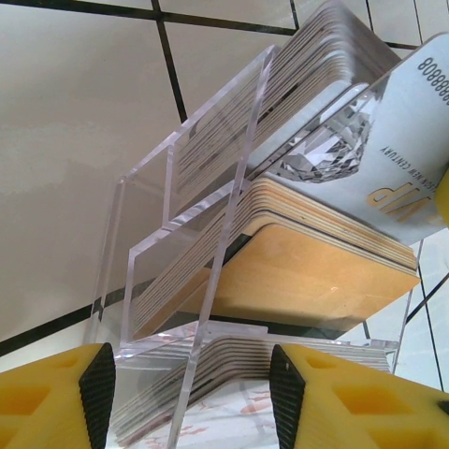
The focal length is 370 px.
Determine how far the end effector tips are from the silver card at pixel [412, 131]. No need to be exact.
About 0.08 m
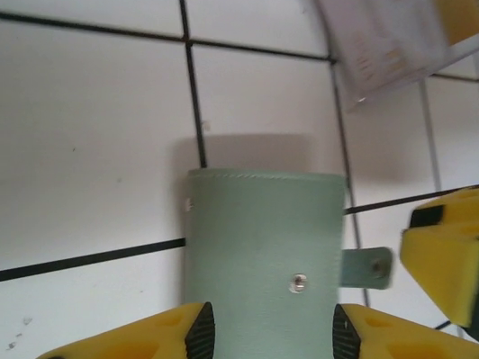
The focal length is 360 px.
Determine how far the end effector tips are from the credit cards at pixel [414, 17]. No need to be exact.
About 0.20 m
